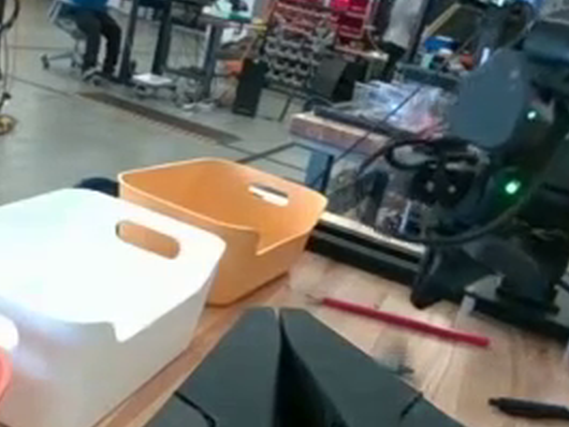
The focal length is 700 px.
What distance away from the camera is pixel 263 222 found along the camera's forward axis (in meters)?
0.748

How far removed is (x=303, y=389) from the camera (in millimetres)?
82

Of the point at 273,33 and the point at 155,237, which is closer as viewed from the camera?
the point at 155,237

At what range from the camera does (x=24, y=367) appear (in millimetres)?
348

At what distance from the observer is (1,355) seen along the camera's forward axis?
11.48 inches

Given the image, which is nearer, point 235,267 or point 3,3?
point 235,267

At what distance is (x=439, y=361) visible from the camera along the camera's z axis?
0.605 metres

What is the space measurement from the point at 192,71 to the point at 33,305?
5615mm

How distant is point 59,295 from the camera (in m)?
0.531

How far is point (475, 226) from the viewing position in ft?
1.997

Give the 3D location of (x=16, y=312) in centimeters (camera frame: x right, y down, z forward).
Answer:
(-13.5, 5.0, 34.0)

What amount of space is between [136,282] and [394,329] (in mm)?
248

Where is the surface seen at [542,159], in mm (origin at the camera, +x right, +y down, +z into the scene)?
(207, -43, 584)

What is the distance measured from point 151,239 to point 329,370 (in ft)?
1.549

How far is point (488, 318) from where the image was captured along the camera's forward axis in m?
0.729

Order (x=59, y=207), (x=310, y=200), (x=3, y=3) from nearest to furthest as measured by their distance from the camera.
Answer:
1. (x=59, y=207)
2. (x=310, y=200)
3. (x=3, y=3)

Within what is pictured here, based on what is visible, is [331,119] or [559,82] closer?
[559,82]

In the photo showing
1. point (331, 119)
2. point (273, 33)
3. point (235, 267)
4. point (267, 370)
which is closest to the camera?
point (267, 370)

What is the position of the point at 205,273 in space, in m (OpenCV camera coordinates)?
(-0.056, 0.042, 0.481)

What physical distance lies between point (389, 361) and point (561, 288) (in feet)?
0.931

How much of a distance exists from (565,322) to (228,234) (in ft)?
1.222

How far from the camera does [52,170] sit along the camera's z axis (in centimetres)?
362.5

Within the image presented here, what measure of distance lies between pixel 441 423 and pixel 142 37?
19.488 feet
